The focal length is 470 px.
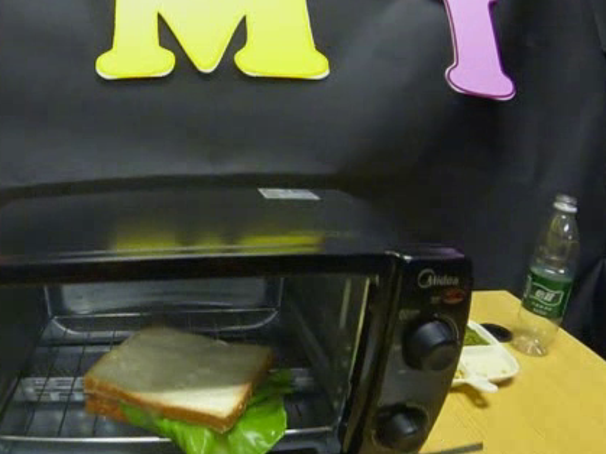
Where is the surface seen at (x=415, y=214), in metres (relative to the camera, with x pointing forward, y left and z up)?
(0.738, -0.184, 0.028)

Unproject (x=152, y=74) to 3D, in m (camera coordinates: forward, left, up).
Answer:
(0.575, 0.185, 0.244)

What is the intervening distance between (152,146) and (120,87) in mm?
105

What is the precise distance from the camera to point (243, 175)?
63.2 centimetres

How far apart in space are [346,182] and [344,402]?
1.509 ft

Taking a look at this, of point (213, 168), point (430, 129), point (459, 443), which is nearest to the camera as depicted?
point (459, 443)

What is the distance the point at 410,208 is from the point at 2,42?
66.4 centimetres

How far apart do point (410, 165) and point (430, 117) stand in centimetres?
9.9

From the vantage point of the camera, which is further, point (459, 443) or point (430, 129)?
point (430, 129)

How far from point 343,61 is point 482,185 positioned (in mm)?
328

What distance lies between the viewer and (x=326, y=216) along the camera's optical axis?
0.32 metres

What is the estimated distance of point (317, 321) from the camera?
332 mm

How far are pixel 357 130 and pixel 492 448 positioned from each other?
1.674 feet

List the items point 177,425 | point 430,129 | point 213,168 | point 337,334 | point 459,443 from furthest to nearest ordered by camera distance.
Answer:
point 430,129 > point 213,168 > point 459,443 > point 337,334 > point 177,425

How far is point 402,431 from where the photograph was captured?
25.8 centimetres

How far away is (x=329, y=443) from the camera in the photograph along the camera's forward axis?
0.27 metres

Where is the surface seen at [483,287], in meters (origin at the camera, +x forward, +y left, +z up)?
(0.817, -0.344, -0.107)

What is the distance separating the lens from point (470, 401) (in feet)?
1.31

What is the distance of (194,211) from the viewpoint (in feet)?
1.02

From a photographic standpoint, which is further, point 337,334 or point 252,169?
point 252,169

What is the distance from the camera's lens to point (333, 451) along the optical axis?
0.891 feet

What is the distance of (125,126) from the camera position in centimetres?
57.2

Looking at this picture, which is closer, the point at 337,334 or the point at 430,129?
the point at 337,334
